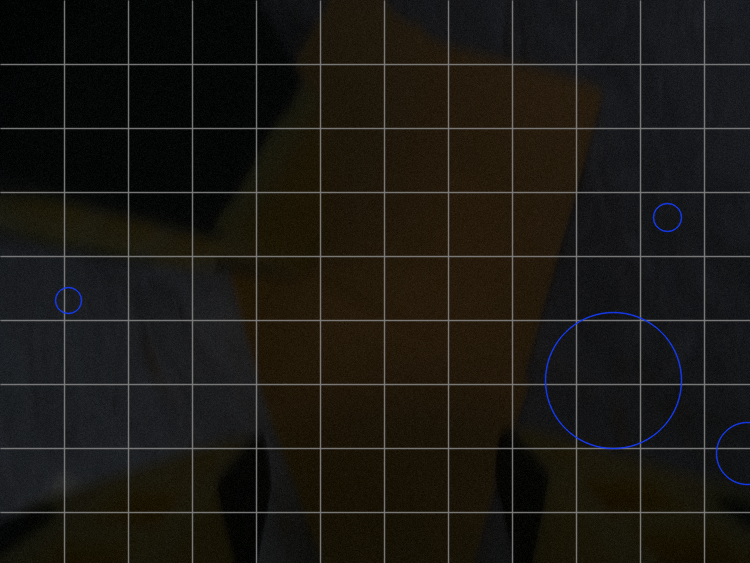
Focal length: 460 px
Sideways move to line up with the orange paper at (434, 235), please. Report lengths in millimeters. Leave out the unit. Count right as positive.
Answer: +17
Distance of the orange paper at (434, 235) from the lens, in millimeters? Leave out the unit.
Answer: 139
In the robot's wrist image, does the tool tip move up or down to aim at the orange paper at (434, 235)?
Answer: up
